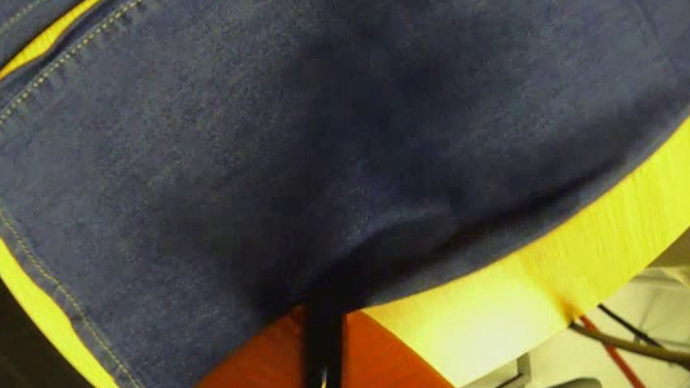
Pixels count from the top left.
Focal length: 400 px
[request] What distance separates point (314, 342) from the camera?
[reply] About 0.122 m.
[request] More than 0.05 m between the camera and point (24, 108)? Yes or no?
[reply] Yes.
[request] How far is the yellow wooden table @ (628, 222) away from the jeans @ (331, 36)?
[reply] About 0.182 m.
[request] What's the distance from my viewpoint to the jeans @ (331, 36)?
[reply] About 0.139 m.
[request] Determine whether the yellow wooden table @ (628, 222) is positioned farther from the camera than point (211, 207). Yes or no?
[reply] Yes.
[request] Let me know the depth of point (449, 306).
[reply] About 0.170 m.
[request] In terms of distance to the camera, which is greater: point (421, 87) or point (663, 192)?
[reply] Point (663, 192).
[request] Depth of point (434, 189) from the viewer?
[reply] About 0.153 m.
